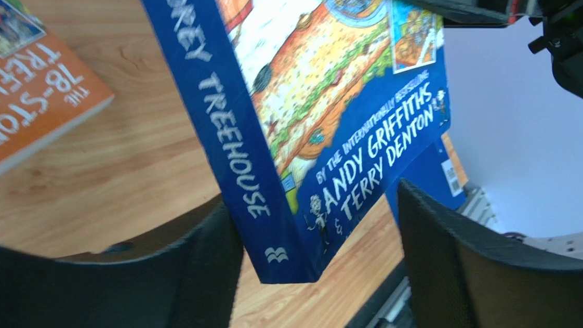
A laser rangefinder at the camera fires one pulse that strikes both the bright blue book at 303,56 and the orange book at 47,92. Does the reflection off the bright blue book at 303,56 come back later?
No
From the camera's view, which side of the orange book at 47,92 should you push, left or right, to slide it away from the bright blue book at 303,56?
Right
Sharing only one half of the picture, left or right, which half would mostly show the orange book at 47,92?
Left
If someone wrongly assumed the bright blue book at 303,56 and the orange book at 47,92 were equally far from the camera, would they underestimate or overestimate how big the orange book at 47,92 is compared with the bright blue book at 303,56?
Underestimate
